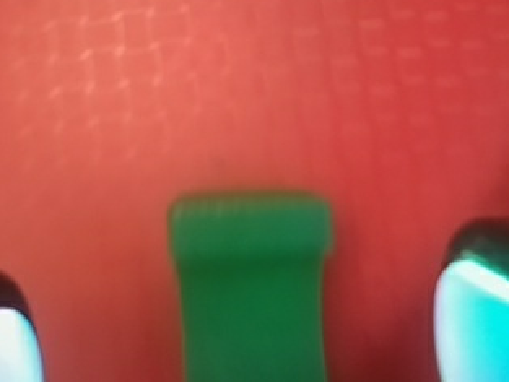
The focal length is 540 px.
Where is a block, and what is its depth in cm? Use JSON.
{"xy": [252, 340], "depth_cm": 10.4}
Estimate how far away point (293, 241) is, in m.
0.10
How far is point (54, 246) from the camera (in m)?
0.12
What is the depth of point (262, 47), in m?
0.13
